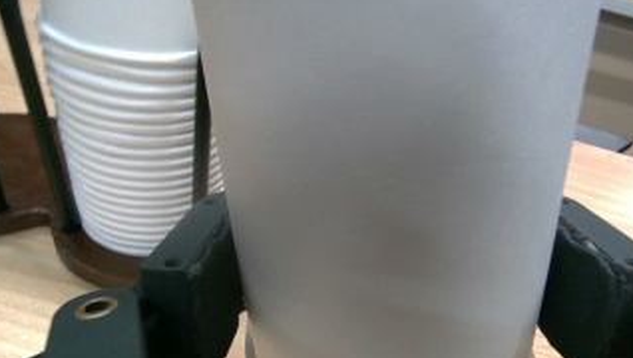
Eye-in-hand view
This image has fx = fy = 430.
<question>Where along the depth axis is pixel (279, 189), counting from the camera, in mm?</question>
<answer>61 millimetres.</answer>
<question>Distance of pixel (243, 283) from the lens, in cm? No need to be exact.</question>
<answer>8 centimetres.</answer>
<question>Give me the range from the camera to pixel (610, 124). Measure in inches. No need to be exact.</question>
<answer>55 inches.</answer>
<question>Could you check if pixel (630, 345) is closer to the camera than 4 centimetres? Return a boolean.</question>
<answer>False</answer>
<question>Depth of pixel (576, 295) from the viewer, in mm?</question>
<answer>72 millimetres.</answer>
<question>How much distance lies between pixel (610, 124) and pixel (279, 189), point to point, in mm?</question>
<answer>1675 millimetres.</answer>
